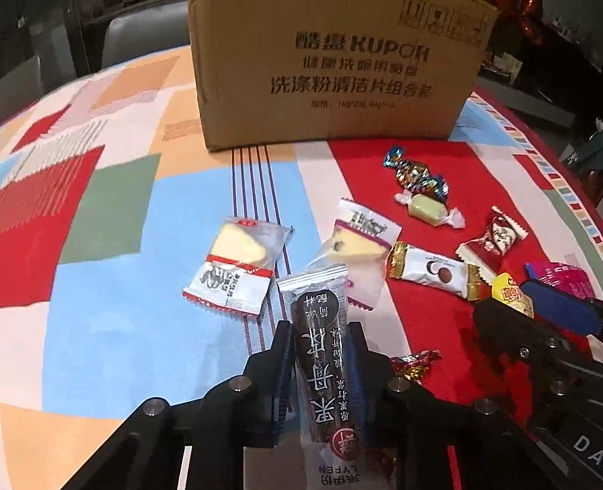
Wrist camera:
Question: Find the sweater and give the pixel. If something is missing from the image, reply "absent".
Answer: absent

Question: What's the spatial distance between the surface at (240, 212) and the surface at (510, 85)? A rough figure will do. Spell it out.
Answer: Two hundred seventy-three centimetres

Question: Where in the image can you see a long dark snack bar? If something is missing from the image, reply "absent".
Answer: (322, 350)

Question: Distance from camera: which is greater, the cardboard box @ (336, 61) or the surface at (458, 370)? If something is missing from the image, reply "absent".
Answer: The cardboard box @ (336, 61)

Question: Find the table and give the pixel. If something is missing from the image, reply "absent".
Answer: (88, 313)

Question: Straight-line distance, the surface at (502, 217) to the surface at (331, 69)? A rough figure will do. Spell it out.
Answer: Sixteen centimetres

